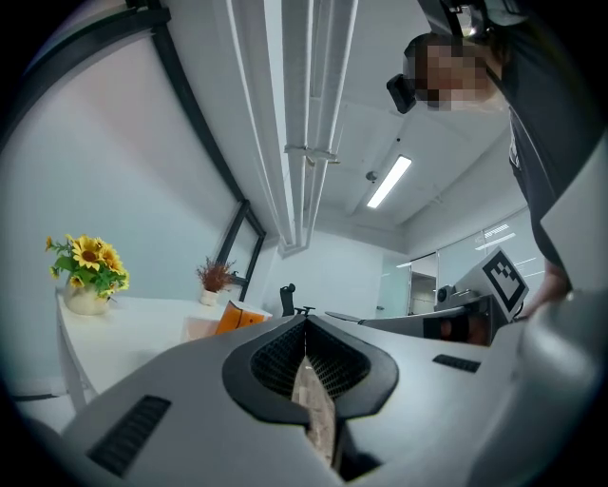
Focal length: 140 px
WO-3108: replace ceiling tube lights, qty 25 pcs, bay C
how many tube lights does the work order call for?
The work order calls for 25 pcs.
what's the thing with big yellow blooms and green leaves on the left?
a potted bunch of sunflowers
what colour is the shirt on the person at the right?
black or very dark
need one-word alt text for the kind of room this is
Office
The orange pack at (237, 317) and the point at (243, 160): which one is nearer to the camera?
The orange pack at (237, 317) is nearer the lens.
